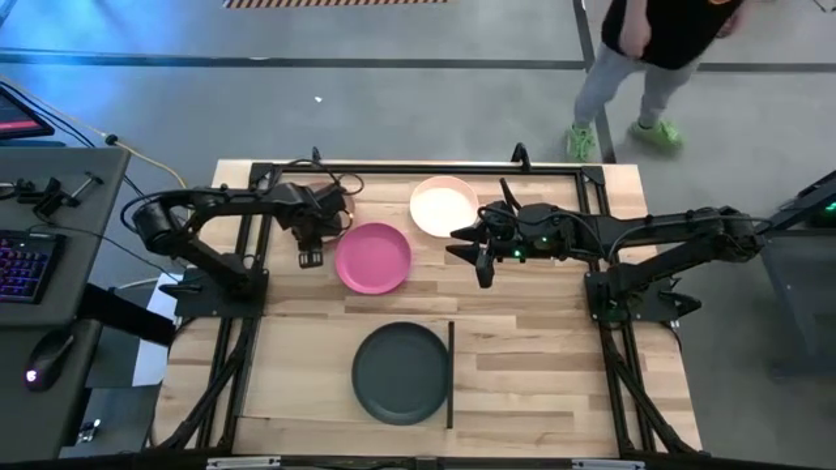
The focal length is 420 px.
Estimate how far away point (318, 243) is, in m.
1.021
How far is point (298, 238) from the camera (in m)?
1.003
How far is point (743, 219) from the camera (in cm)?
69.0
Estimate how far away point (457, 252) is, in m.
0.782
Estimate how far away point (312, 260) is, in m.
0.993
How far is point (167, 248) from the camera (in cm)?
69.2
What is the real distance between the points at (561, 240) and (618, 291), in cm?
31.7
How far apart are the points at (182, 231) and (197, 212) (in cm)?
4.0
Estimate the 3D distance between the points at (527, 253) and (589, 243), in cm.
10.4
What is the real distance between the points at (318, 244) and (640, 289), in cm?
73.8
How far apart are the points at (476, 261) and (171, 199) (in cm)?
53.4
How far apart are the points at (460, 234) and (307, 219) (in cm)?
34.5
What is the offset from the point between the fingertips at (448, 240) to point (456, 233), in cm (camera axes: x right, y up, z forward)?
1.5, 1.5, 0.2
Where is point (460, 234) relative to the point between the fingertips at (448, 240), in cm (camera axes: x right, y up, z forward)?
2.3, 1.3, 0.3
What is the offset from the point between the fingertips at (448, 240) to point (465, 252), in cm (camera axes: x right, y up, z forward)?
2.9, -2.1, -3.4
